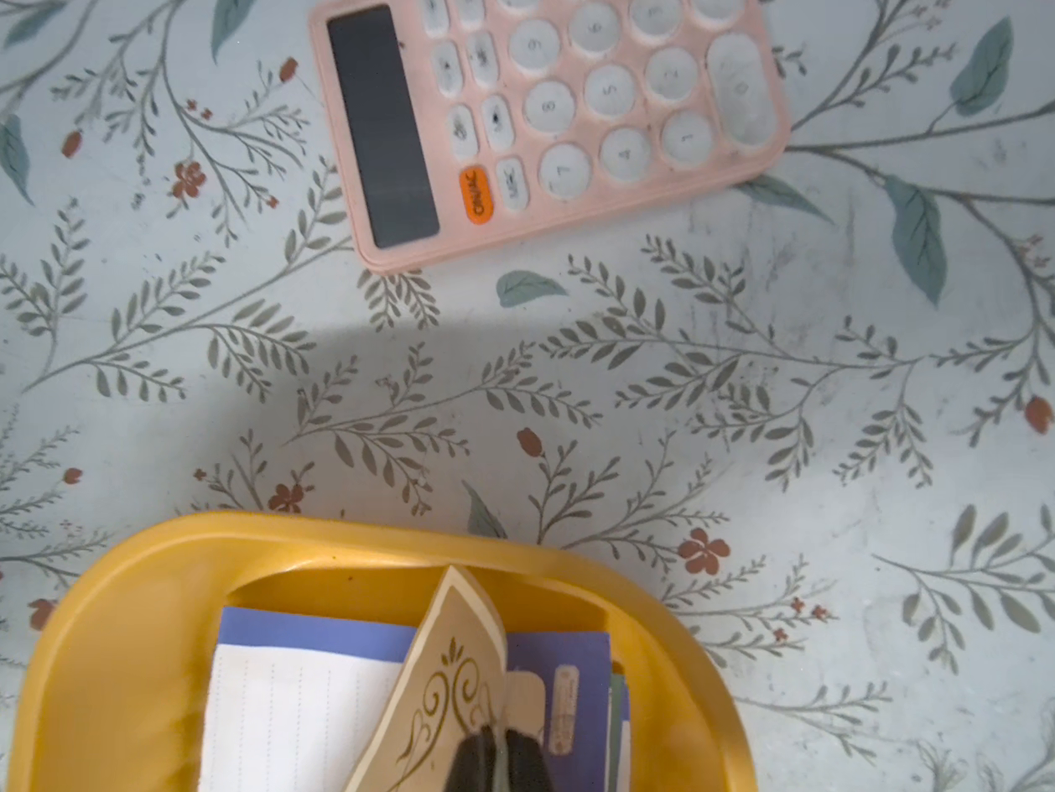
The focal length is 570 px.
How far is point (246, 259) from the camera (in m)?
0.200
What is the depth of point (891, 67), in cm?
18.3
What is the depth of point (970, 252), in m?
0.179
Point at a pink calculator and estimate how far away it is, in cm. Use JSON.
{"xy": [543, 91], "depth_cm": 17.8}
